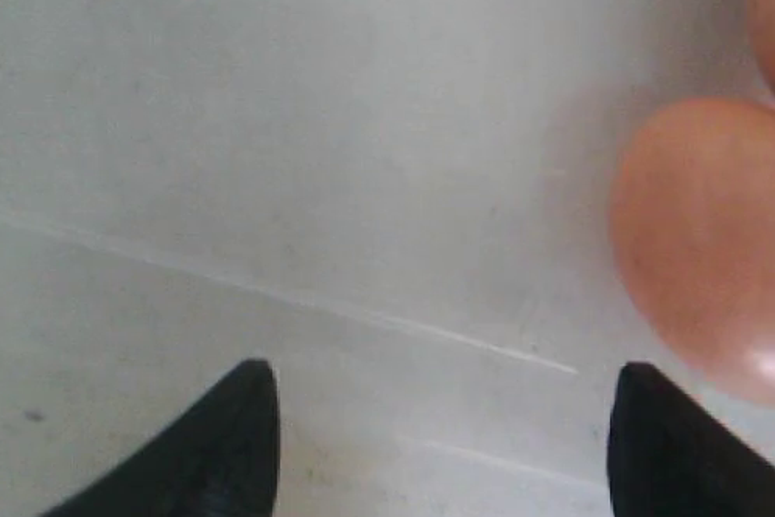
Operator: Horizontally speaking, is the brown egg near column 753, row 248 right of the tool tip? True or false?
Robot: true
